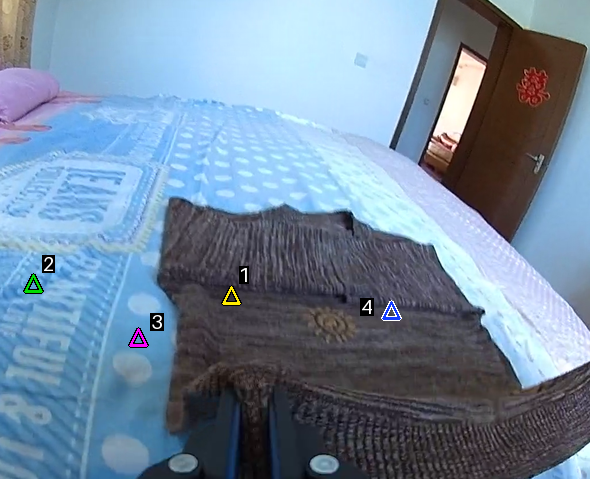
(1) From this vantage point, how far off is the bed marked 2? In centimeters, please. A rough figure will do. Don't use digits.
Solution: Twenty-six centimetres.
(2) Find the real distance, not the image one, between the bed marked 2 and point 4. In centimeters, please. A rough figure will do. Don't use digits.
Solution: Thirty-nine centimetres.
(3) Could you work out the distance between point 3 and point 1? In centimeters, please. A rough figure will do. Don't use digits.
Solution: Eleven centimetres.
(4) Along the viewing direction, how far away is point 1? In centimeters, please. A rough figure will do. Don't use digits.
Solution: Thirty-four centimetres.
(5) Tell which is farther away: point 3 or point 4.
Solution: Point 4.
